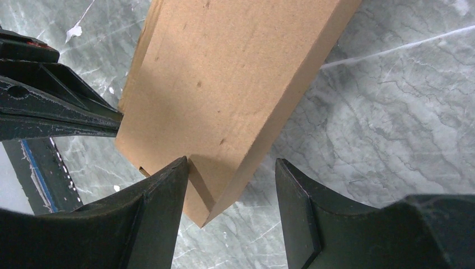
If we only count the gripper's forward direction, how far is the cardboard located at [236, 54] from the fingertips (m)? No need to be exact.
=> Something like 0.03m.
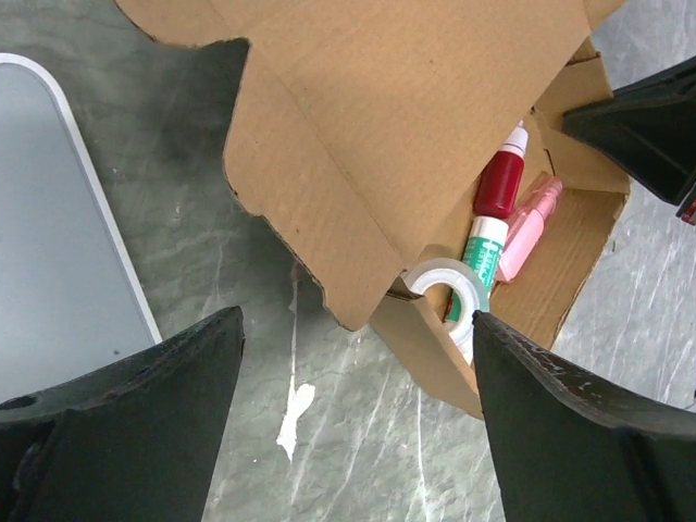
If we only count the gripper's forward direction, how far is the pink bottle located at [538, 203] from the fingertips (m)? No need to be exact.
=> Something like 0.13m.
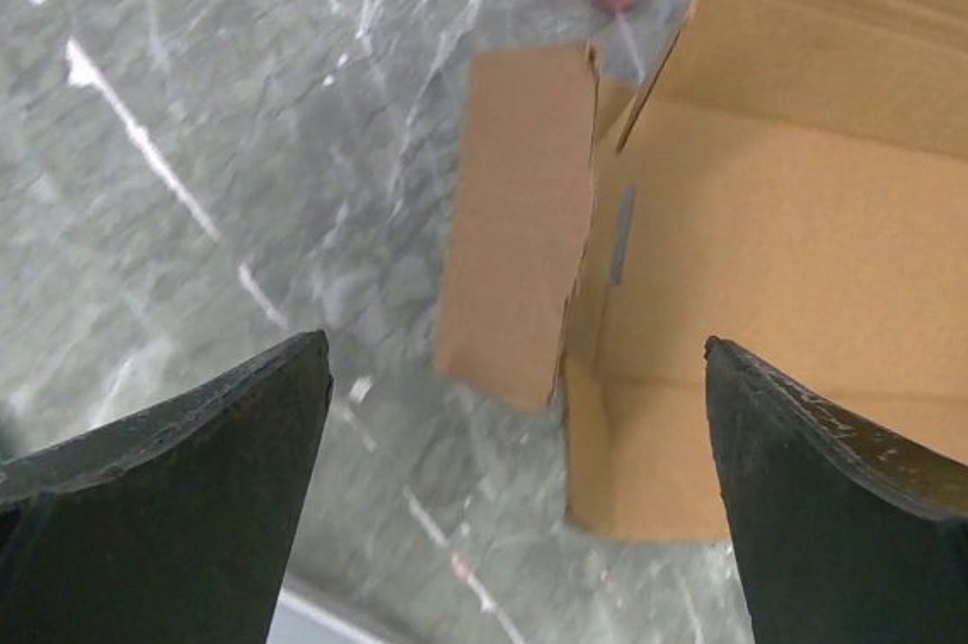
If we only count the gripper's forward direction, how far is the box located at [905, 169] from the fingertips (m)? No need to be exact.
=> Something like 0.11m.
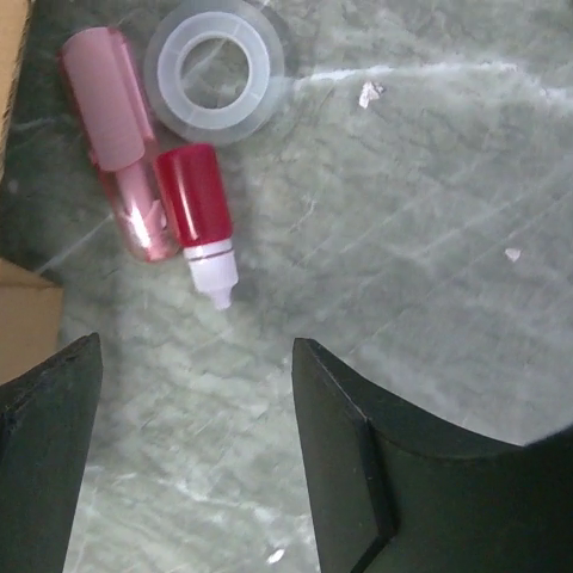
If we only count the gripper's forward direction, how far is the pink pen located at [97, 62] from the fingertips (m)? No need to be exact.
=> Something like 0.09m.
